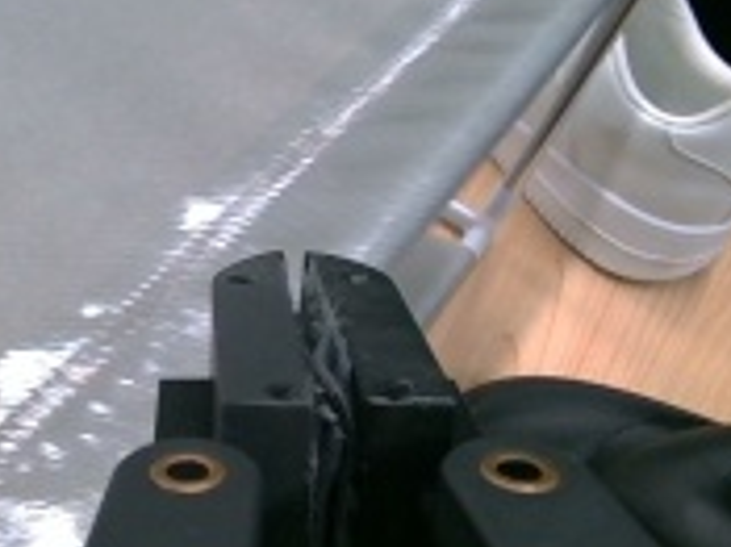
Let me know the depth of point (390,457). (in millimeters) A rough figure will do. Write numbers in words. eighty-two millimetres
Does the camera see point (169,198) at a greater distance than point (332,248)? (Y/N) Y
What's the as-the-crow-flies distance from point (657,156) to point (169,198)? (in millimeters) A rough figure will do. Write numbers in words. three hundred two millimetres
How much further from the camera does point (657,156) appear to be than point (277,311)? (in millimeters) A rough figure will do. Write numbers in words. three hundred sixteen millimetres
